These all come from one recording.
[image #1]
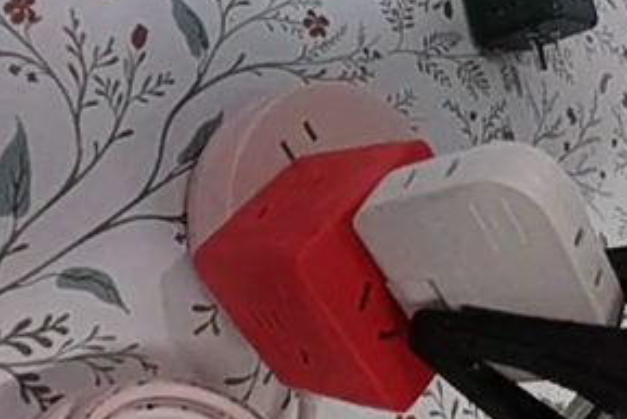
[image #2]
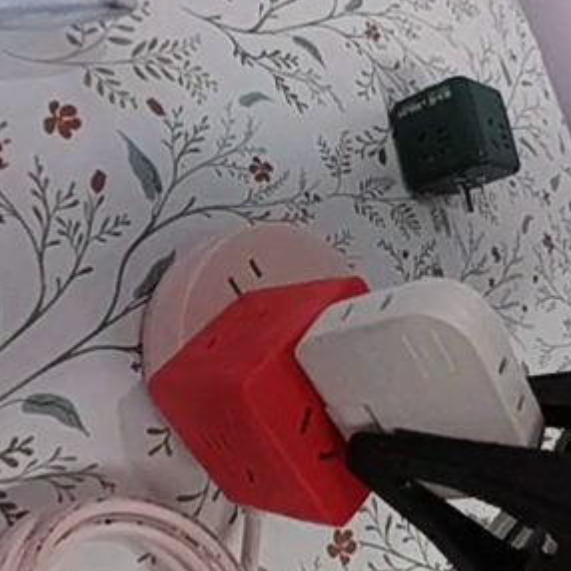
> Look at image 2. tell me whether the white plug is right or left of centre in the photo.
Right
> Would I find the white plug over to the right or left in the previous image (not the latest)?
Right
